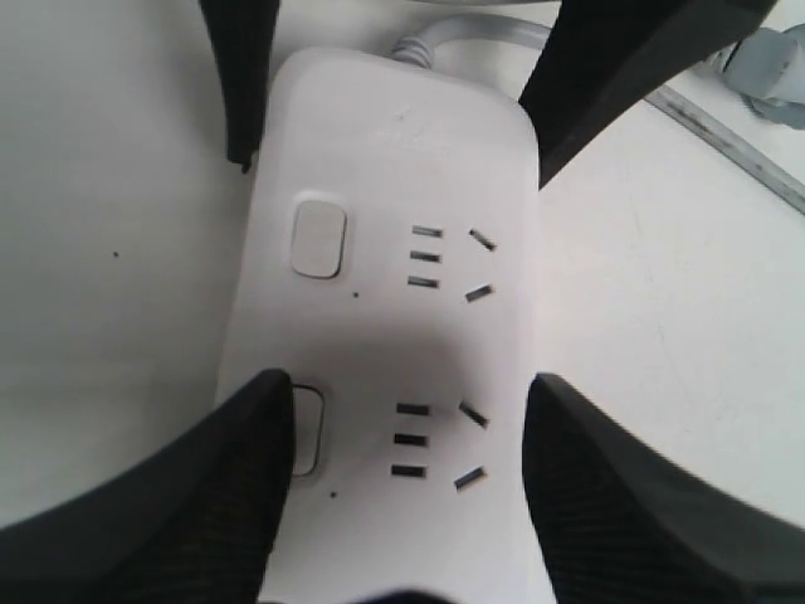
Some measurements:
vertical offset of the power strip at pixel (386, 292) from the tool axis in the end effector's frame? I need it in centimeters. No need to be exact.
Go 2 centimeters up.

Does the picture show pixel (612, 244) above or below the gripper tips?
Pixel (612, 244) appears above the gripper tips in the picture.

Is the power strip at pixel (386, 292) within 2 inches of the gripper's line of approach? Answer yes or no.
yes

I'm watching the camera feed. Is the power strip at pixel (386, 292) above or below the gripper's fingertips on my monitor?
In the frame, the power strip at pixel (386, 292) is above the gripper's fingertips.

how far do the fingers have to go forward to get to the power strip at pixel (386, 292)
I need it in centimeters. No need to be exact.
Something like 3 centimeters.

